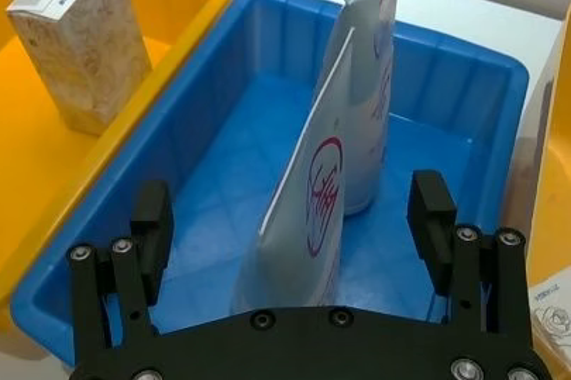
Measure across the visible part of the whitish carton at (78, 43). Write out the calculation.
Actual span: about 6.4 cm
Edges: (34, 67), (136, 12)
Span in the image = sqrt((136 - 34)^2 + (67 - 12)^2) = 116 px
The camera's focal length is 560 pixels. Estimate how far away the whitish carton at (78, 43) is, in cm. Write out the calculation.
Depth = focal length * actual span / span in the image = 560 * 6.4 / 116 = 30.9 cm
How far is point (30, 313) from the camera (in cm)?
21.5
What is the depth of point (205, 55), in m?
0.303
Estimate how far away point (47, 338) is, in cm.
21.0
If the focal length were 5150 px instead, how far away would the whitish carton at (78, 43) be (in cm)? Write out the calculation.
Depth = focal length * actual span / span in the image = 5150 * 6.4 / 116 = 284.1 cm
